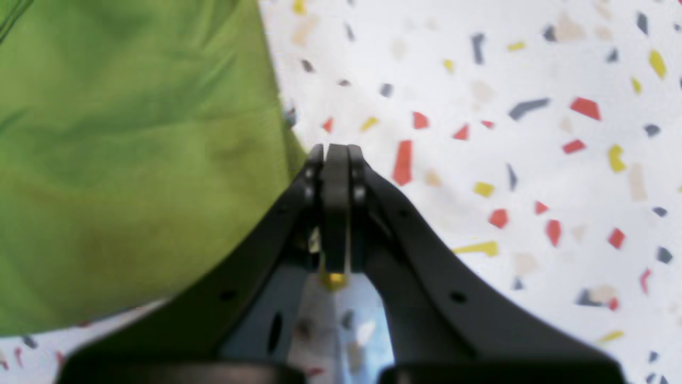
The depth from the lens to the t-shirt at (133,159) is 5.1 in.
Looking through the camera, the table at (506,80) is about 5.3 in away.
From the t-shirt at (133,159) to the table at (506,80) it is 6.8 in.
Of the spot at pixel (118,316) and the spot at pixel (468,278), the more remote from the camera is the spot at pixel (118,316).
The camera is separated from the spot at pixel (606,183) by 5.1 in.
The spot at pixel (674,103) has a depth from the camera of 5.2 in.
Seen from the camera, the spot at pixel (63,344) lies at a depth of 5.2 in.
